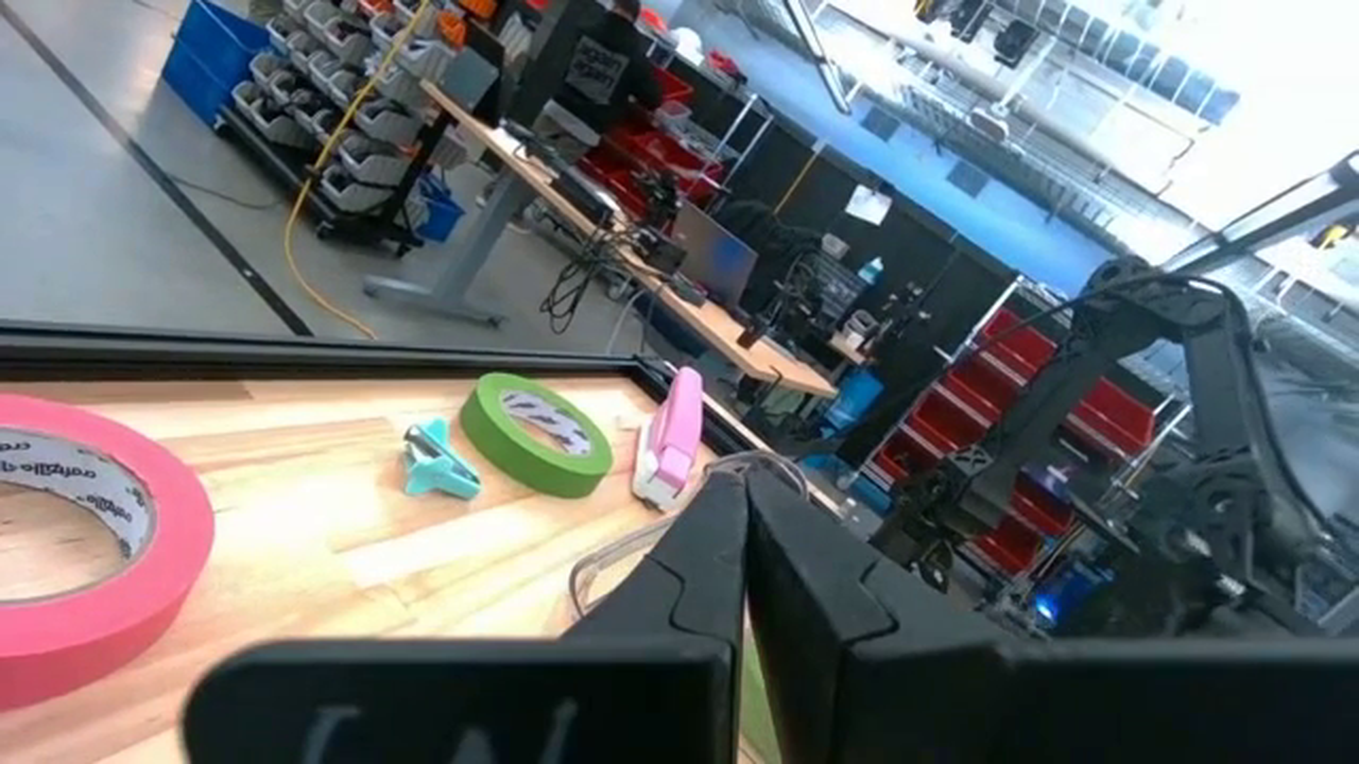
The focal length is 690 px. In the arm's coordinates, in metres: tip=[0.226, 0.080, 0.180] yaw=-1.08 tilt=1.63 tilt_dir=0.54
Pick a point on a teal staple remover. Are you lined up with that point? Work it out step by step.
Teal staple remover: at (440, 470)
Going straight down, the gripper lands: below the picture
Error right in the picture: about -0.062 m
Error up in the picture: about 0.278 m
Picture right, in the arm's axes = (cos(yaw), sin(yaw)) = (cos(-1.08), sin(-1.08)) = (0.471, -0.882)
Picture up, in the arm's axes = (-sin(yaw), cos(yaw)) = (0.882, 0.471)
Move = error right * picture right + error up * picture up = -0.062 * (0.471, -0.882) + 0.278 * (0.882, 0.471) = (0.216, 0.186) m
Goal = tip + move = (0.226, 0.080) + (0.216, 0.186) = (0.442, 0.266) m
Distance to move = sqrt(0.216^2 + 0.186^2) = 0.285 m
Lined up (within 0.02 m)? 0.285 >= 0.02, so no
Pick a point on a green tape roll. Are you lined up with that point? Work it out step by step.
Green tape roll: at (548, 476)
Going straight down, the gripper lands: below the picture
Error right in the picture: about -0.003 m
Error up in the picture: about 0.352 m
Picture right, in the arm's axes = (cos(yaw), sin(yaw)) = (cos(-1.08), sin(-1.08)) = (0.471, -0.882)
Picture up, in the arm's axes = (-sin(yaw), cos(yaw)) = (0.882, 0.471)
Move = error right * picture right + error up * picture up = -0.003 * (0.471, -0.882) + 0.352 * (0.882, 0.471) = (0.309, 0.168) m
Goal = tip + move = (0.226, 0.080) + (0.309, 0.168) = (0.535, 0.248) m
Distance to move = sqrt(0.309^2 + 0.168^2) = 0.352 m
Lined up (within 0.02 m)? 0.352 >= 0.02, so no
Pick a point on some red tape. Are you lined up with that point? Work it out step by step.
Red tape: at (73, 633)
Going straight down, the gripper lands: below the picture
Error right in the picture: about -0.112 m
Error up in the picture: about 0.079 m
Picture right, in the arm's axes = (cos(yaw), sin(yaw)) = (cos(-1.08), sin(-1.08)) = (0.471, -0.882)
Picture up, in the arm's axes = (-sin(yaw), cos(yaw)) = (0.882, 0.471)
Move = error right * picture right + error up * picture up = -0.112 * (0.471, -0.882) + 0.079 * (0.882, 0.471) = (0.017, 0.136) m
Goal = tip + move = (0.226, 0.080) + (0.017, 0.136) = (0.243, 0.216) m
Distance to move = sqrt(0.017^2 + 0.136^2) = 0.137 m
Lined up (within 0.02 m)? 0.137 >= 0.02, so no
